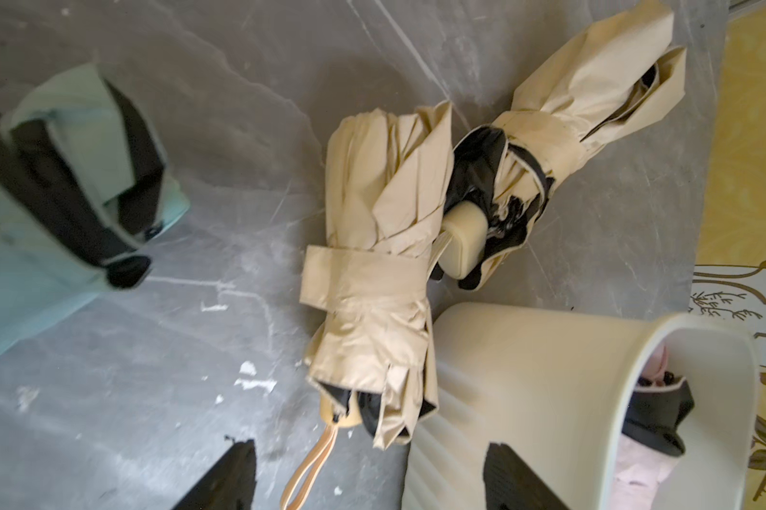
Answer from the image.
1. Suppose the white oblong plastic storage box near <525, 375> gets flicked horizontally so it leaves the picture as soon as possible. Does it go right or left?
right
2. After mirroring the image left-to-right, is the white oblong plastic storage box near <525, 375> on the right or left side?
left
